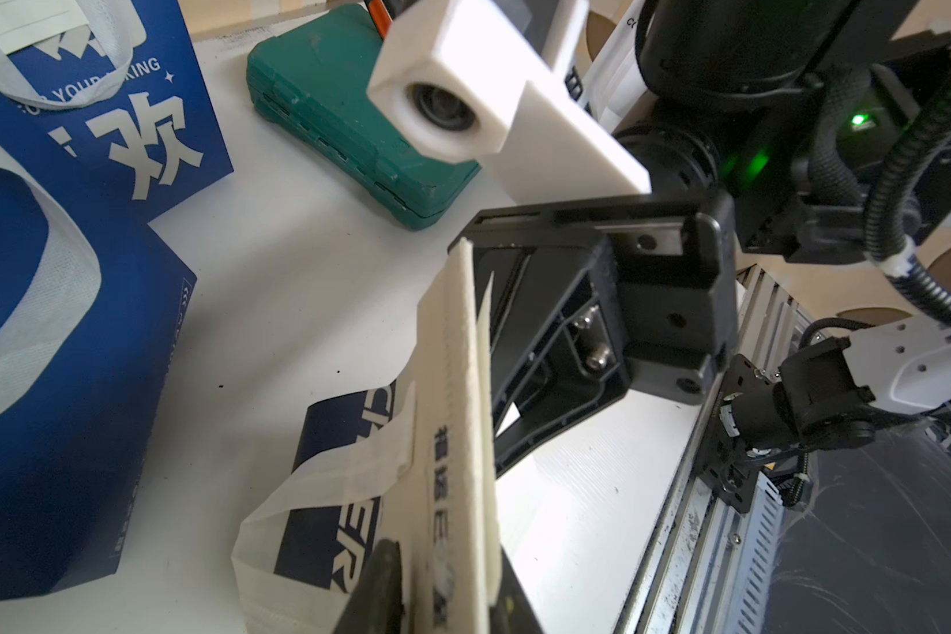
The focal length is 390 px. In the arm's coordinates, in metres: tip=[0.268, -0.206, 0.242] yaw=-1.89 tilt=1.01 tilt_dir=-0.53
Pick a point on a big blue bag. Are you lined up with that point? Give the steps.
Big blue bag: pixel (39, 291)
Going straight down, the gripper lands at: (440, 560)
Error right in the picture ≈ -0.170 m
Error up in the picture ≈ 0.109 m
Picture right, in the arm's axes = (cos(yaw), sin(yaw)) = (cos(-1.89), sin(-1.89)) = (-0.314, -0.949)
Picture up, in the arm's axes = (-sin(yaw), cos(yaw)) = (0.949, -0.314)
Move = error right × picture right + error up × picture up = -0.170 × (-0.314, -0.949) + 0.109 × (0.949, -0.314) = (0.157, 0.127) m
Target = tip + move = (0.268, -0.206) + (0.157, 0.127) = (0.425, -0.079) m
Length of the move = √(0.157² + 0.127²) = 0.202 m
Lined up (within 0.02 m)? 0.202 ≥ 0.02, so no
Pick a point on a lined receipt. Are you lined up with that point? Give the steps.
Lined receipt: pixel (20, 21)
Going straight down, the gripper lands at: (440, 560)
Error right in the picture ≈ -0.223 m
Error up in the picture ≈ 0.251 m
Picture right, in the arm's axes = (cos(yaw), sin(yaw)) = (cos(-1.89), sin(-1.89)) = (-0.314, -0.949)
Picture up, in the arm's axes = (-sin(yaw), cos(yaw)) = (0.949, -0.314)
Move = error right × picture right + error up × picture up = -0.223 × (-0.314, -0.949) + 0.251 × (0.949, -0.314) = (0.308, 0.133) m
Target = tip + move = (0.268, -0.206) + (0.308, 0.133) = (0.576, -0.073) m
Length of the move = √(0.308² + 0.133²) = 0.335 m
Lined up (within 0.02 m)? 0.335 ≥ 0.02, so no
